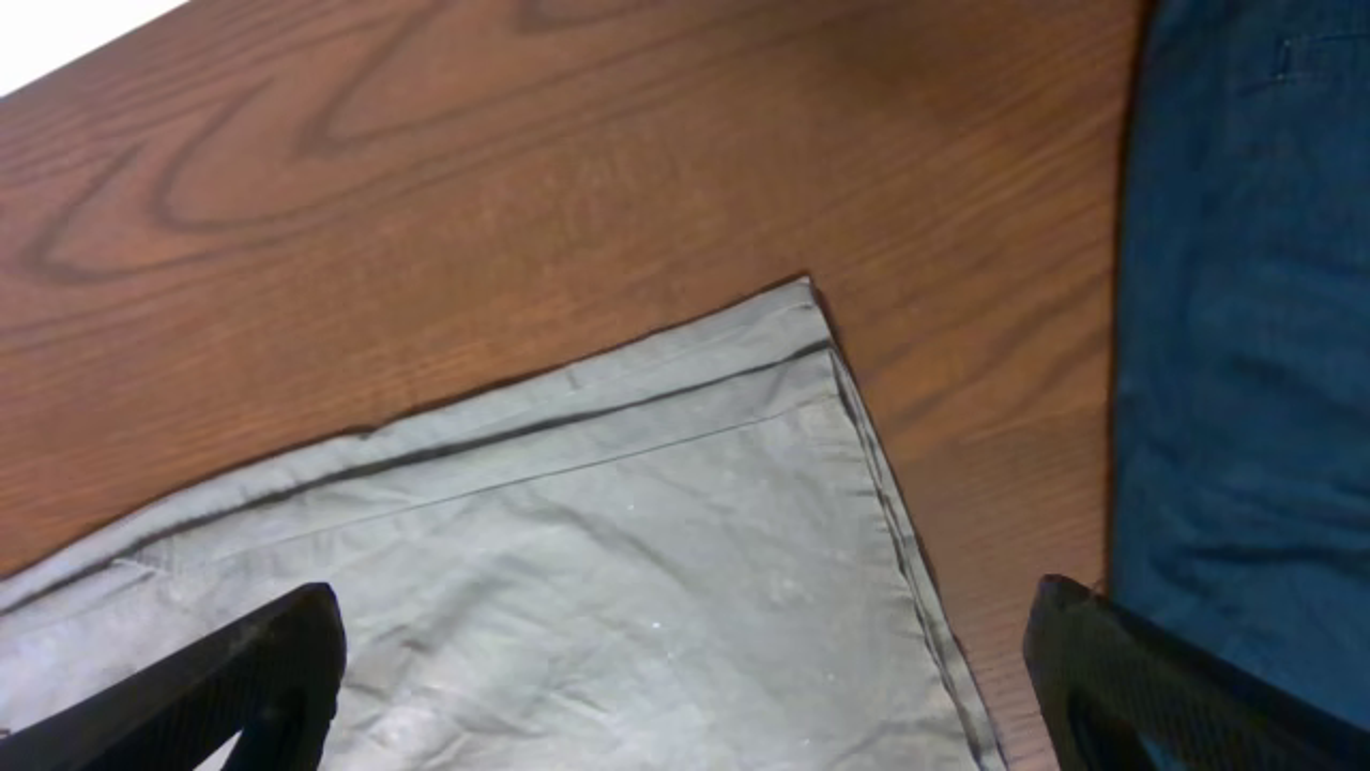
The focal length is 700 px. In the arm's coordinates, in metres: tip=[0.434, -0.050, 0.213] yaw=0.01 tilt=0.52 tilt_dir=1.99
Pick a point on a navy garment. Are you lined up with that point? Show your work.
Navy garment: at (1238, 549)
Going straight down, the gripper lands at: (787, 482)
Offset right in the image: about 0.170 m
Offset up in the image: about -0.019 m
Image right, in the arm's axes = (cos(yaw), sin(yaw)) = (cos(0.01), sin(0.01)) = (1.000, 0.010)
Image up, in the arm's axes = (-sin(yaw), cos(yaw)) = (-0.010, 1.000)
Move = offset right * image right + offset up * image up = 0.170 * (1.000, 0.010) + (-0.019) * (-0.010, 1.000) = (0.170, -0.017) m
New position = tip + move = (0.434, -0.050) + (0.170, -0.017) = (0.604, -0.067) m
Length of the move = sqrt(0.170^2 + (-0.017)^2) = 0.171 m
Lined up (within 0.02 m)? 0.171 >= 0.02, so no
